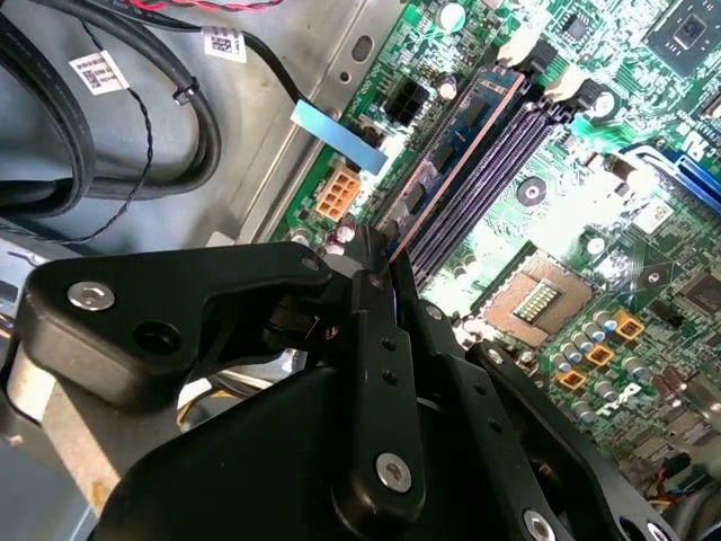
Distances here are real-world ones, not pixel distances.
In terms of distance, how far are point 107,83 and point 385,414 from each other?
160mm

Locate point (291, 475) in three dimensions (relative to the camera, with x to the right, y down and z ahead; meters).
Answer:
(-0.010, 0.029, 0.063)

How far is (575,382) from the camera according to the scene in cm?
22.1

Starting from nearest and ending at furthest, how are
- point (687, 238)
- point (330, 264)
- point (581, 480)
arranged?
point (581, 480) < point (330, 264) < point (687, 238)

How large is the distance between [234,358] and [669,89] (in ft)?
0.580

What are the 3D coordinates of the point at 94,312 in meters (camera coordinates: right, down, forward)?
(-0.039, 0.006, 0.065)

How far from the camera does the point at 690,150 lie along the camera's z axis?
0.567ft

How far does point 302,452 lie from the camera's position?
6.7 centimetres

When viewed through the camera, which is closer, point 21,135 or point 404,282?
point 404,282

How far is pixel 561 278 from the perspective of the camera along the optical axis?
198mm

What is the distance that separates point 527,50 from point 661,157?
6.4 cm

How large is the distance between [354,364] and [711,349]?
22.7cm

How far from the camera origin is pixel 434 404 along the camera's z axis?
0.300 feet

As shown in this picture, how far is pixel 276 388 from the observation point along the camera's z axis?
7.9cm

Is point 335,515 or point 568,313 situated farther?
point 568,313

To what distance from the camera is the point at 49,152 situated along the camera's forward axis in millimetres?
178

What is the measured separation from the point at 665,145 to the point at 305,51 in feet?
0.470

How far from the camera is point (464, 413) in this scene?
3.23 inches

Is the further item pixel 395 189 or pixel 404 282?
pixel 395 189

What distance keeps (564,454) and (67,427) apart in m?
0.090

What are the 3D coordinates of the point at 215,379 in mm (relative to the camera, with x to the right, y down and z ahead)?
(-72, 55, 223)

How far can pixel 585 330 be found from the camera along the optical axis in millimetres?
212

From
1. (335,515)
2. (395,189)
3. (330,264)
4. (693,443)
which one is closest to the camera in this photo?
(335,515)
